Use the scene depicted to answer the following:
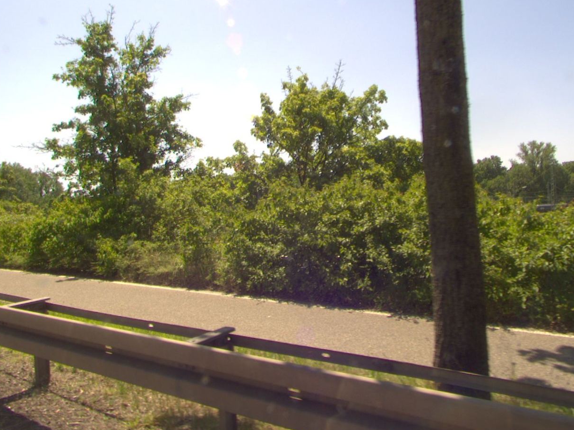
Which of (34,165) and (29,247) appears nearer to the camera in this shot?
(29,247)

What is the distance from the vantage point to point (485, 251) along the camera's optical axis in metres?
2.57

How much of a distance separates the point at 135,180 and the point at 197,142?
2.42 meters

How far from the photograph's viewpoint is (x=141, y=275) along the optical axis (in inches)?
333

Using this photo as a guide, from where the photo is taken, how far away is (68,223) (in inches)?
393

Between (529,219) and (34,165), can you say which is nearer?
(529,219)

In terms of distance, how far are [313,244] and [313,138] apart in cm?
328

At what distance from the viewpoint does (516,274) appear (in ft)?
18.1

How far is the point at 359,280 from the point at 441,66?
402 cm

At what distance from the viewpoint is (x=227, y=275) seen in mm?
7355

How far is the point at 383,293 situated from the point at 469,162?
3776 millimetres

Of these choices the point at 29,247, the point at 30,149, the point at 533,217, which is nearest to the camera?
the point at 533,217

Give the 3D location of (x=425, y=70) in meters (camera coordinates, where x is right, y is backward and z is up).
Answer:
(0.77, -2.59, 0.77)

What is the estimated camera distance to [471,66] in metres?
2.58

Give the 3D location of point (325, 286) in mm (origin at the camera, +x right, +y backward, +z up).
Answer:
(561, -6732, -997)

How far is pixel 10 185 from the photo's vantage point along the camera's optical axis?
24837 mm

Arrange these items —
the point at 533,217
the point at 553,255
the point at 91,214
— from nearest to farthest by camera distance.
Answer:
the point at 553,255 → the point at 533,217 → the point at 91,214

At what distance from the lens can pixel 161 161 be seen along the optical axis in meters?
11.8

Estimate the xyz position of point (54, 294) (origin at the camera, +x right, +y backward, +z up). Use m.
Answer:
(-3.85, -7.58, -1.27)

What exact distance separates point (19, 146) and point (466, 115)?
12.8 m

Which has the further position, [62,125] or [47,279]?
[62,125]

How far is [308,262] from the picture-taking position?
22.2 feet

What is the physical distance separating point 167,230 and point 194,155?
3875mm
